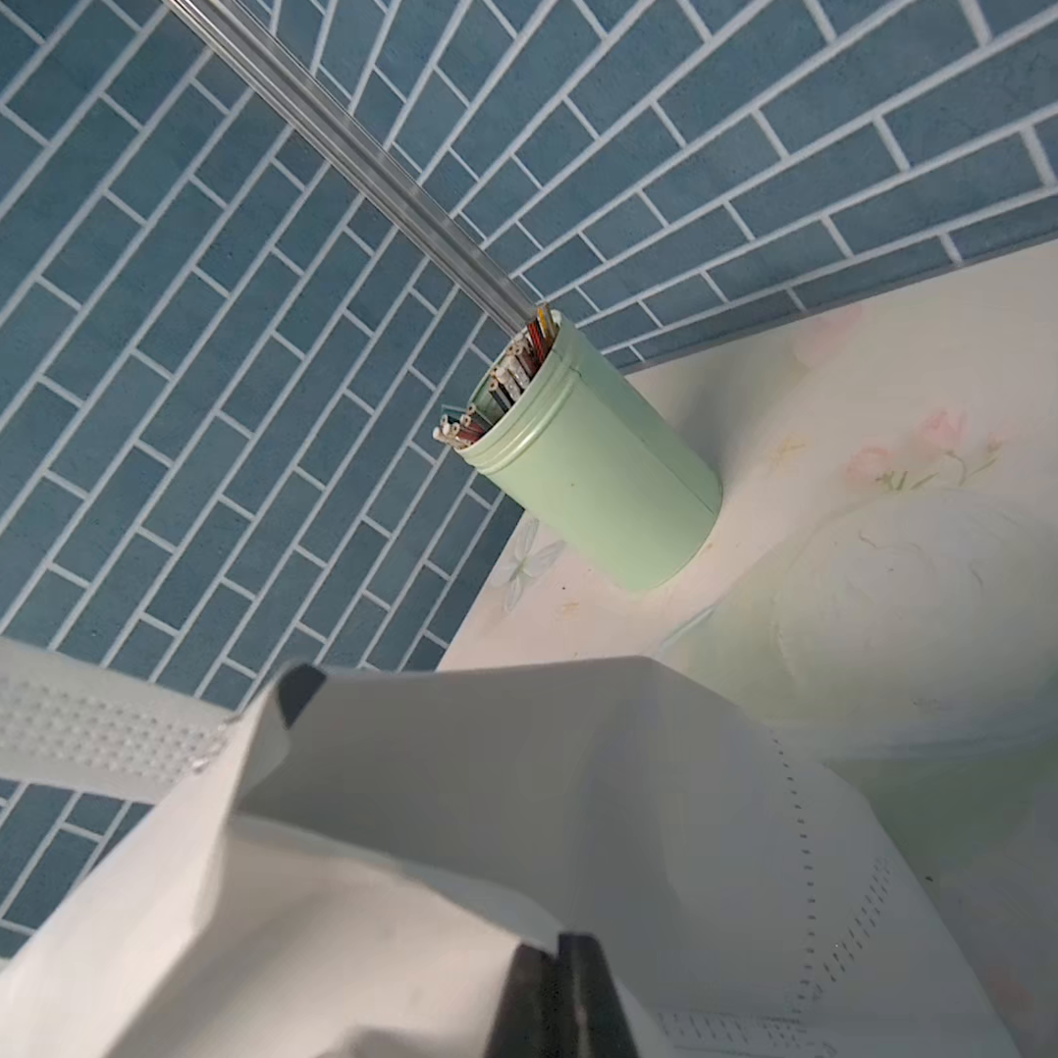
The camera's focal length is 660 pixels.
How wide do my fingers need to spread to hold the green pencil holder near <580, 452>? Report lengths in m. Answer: Around 0.097 m, I'd say.
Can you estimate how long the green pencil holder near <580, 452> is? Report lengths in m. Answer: I make the green pencil holder near <580, 452> about 0.157 m.
